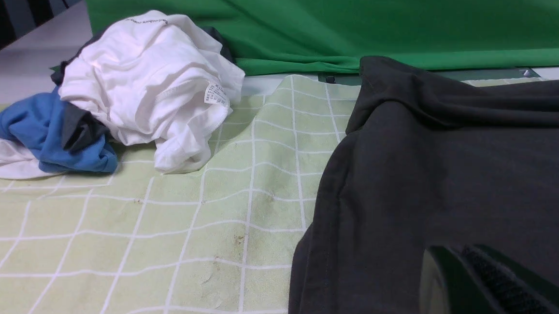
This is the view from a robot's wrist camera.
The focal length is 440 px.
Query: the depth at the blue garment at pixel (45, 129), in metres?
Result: 0.421
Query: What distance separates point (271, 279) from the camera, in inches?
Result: 12.1
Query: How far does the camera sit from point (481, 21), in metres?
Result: 0.599
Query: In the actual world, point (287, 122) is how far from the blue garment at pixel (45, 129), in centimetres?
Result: 24.3
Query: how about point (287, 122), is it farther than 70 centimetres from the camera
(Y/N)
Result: N
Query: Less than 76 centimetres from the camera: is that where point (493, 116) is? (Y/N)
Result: Y
